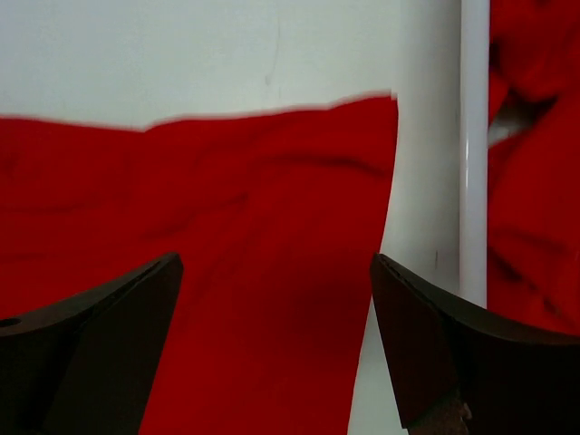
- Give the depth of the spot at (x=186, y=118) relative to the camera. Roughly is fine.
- 12 inches, roughly.
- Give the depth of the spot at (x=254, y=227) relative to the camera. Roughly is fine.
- 12 inches, roughly.
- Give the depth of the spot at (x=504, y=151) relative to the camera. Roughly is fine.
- 8 inches, roughly.
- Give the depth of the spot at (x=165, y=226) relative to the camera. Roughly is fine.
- 12 inches, roughly.
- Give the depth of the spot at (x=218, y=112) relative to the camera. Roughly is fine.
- 12 inches, roughly.
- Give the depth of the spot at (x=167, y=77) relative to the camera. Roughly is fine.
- 12 inches, roughly.
